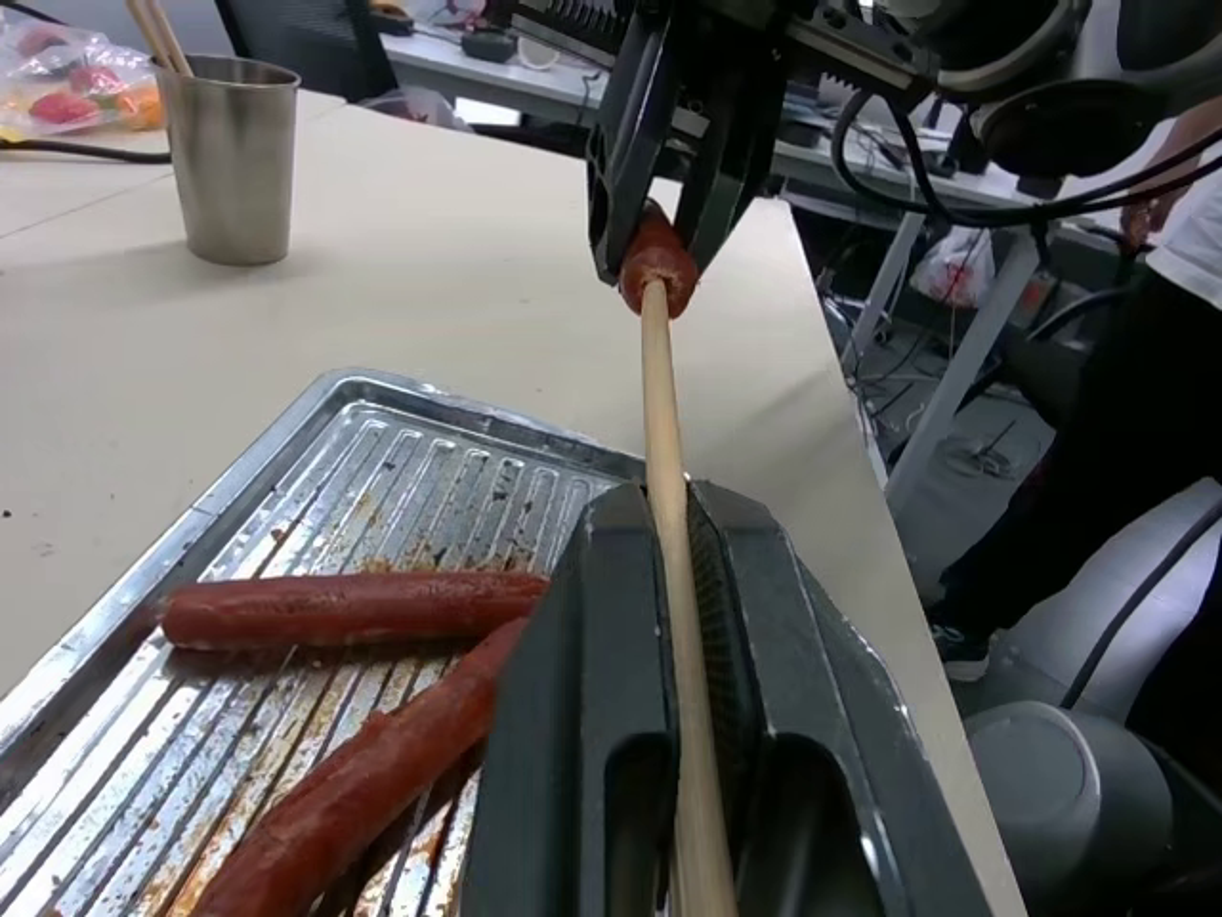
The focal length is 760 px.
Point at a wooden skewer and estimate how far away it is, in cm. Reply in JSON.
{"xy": [701, 879], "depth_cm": 6.3}
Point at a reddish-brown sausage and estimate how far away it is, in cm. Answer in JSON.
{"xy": [312, 835], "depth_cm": 14.1}
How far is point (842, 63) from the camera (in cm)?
17.7
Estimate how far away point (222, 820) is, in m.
0.154
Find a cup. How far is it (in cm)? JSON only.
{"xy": [231, 115], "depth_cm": 35.8}
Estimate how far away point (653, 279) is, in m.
0.158
